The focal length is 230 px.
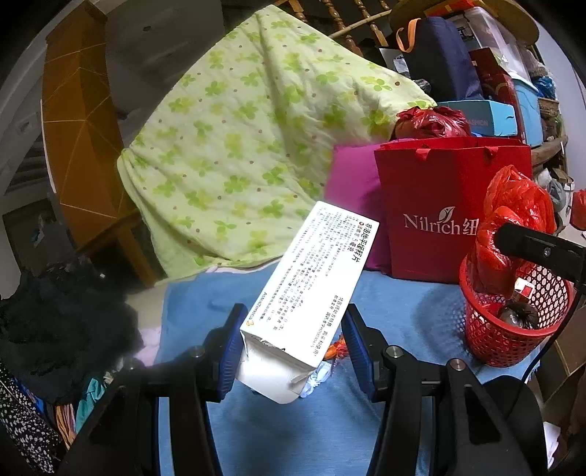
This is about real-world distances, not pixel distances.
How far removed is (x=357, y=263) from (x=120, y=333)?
81.5 centimetres

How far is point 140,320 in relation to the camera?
0.740 meters

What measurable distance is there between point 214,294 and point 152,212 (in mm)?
624

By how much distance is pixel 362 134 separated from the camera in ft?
2.272

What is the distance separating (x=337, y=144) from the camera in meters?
0.805

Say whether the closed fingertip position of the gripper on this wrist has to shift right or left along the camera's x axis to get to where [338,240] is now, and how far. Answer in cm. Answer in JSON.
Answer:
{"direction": "right", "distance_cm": 2.8}

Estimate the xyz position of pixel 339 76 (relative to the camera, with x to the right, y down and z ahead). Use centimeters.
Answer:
(17.6, -64.9, 63.9)

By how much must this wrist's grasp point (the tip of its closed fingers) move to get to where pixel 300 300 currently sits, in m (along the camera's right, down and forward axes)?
(0.004, -0.010, -0.022)

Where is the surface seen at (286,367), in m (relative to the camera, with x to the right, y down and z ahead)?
(-0.003, 0.057, 0.099)

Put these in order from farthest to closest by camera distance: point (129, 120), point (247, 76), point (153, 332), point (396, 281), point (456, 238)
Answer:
point (129, 120) > point (247, 76) > point (153, 332) > point (396, 281) > point (456, 238)

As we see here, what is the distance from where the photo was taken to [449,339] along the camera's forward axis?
32.4 cm

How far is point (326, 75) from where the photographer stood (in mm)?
667

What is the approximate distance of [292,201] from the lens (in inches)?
42.19

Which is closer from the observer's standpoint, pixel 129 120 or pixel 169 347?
pixel 169 347

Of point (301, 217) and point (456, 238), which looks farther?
point (301, 217)

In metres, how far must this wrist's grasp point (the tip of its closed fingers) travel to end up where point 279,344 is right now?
0.036

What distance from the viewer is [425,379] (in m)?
0.063

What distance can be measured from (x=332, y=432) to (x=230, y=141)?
3.843 feet

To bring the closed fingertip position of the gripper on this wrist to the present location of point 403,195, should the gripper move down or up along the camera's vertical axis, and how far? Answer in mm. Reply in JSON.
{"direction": "up", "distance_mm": 146}

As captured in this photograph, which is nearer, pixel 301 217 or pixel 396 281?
pixel 396 281

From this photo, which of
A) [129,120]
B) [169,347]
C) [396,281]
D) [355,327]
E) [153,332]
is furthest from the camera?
[129,120]

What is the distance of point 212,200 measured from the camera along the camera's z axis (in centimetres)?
104.4

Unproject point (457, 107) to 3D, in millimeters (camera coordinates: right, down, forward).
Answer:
(532, -460, 459)

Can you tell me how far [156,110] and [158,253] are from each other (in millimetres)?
818

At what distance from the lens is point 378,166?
1.353 ft

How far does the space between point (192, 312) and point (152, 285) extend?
1.450ft

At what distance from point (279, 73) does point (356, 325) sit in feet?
3.566
